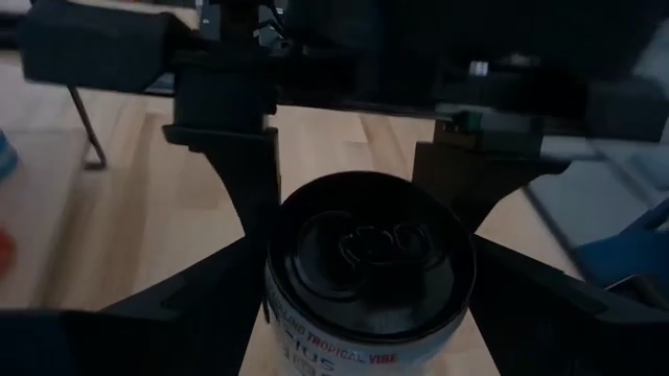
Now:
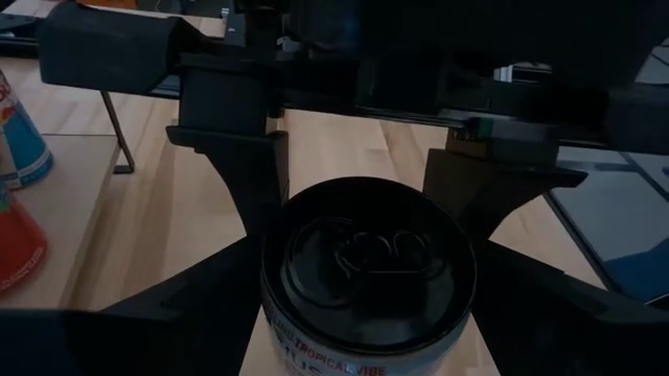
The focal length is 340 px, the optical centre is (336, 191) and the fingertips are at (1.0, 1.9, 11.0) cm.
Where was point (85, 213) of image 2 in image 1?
[53, 213]
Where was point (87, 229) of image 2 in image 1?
[55, 229]
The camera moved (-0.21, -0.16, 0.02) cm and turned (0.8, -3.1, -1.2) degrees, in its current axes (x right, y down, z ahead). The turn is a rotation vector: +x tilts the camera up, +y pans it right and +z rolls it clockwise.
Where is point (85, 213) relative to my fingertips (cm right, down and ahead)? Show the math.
Match in image 1: (53, 213)
Lens distortion: small
Corrected for the turn = (53, 213) rotated by (-0.8, 3.1, 1.2) degrees = (82, 211)
Parallax in x = 82 - 85 = -3 px, too small to triangulate
Depth by eye: about 26.8 cm
Right of the camera: about -20.1 cm
Down from the camera: about 1.8 cm
From the fingertips = (right, down, depth) - fingertips = (-20.1, 1.8, 26.8) - (1.0, 1.9, 11.0) = (-21.1, -0.1, 15.8) cm
Between the fingers? no
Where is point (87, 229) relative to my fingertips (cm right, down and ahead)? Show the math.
Match in image 1: (55, 229)
Lens distortion: small
Corrected for the turn = (55, 229) rotated by (-0.8, 3.1, 1.2) degrees = (84, 227)
Parallax in x = 84 - 87 = -3 px, too small to triangulate
Depth by eye: about 26.2 cm
Right of the camera: about -19.5 cm
Down from the camera: about 2.9 cm
From the fingertips = (right, down, depth) - fingertips = (-19.5, 2.9, 26.2) - (1.0, 1.9, 11.0) = (-20.5, 1.0, 15.2) cm
Between the fingers? no
